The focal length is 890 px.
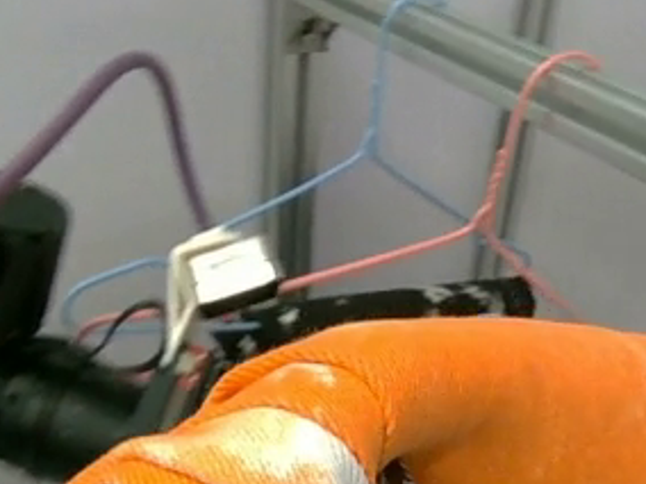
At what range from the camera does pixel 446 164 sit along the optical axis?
92.9 centimetres

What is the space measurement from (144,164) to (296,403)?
2.189 ft

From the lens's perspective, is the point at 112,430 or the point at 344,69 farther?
the point at 344,69

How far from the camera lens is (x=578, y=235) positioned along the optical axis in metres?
0.89

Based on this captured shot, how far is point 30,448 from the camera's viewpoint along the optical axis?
0.38m

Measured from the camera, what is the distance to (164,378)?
38.2 cm

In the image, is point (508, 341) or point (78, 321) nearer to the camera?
point (508, 341)

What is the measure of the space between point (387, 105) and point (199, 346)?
51.5cm

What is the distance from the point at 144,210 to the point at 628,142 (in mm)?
460

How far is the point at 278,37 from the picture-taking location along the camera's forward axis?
28.43 inches

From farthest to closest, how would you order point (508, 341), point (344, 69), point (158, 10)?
point (344, 69) → point (158, 10) → point (508, 341)

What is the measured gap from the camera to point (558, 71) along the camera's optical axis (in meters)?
0.46

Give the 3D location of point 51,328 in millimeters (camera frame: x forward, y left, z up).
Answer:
(782, 235, -76)

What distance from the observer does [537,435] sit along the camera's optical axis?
15.3cm

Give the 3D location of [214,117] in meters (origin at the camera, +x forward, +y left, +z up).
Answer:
(0.769, 0.089, 0.102)

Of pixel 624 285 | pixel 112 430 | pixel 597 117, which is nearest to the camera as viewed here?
pixel 112 430

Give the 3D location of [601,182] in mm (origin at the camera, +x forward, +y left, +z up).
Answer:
(860, -269, 56)

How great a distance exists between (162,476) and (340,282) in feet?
2.67

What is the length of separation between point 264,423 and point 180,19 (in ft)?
2.14

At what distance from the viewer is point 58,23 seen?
68.6cm

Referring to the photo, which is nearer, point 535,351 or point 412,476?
point 412,476

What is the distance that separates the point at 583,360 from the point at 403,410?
0.06 meters

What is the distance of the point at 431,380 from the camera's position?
13.3 centimetres
